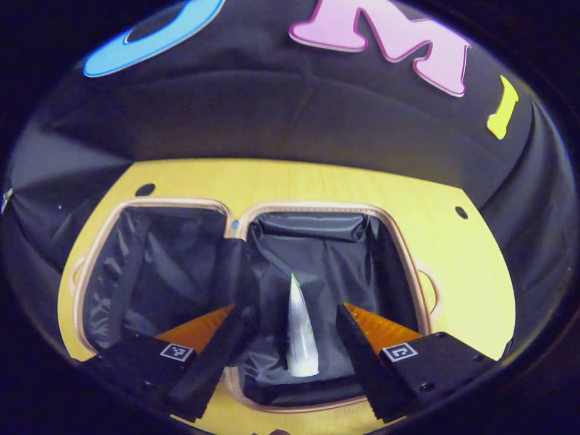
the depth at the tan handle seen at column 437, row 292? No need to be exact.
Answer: ~26 centimeters.
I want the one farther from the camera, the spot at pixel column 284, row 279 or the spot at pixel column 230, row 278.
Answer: The spot at pixel column 284, row 279.
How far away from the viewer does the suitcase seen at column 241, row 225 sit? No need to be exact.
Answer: ~25 centimeters.
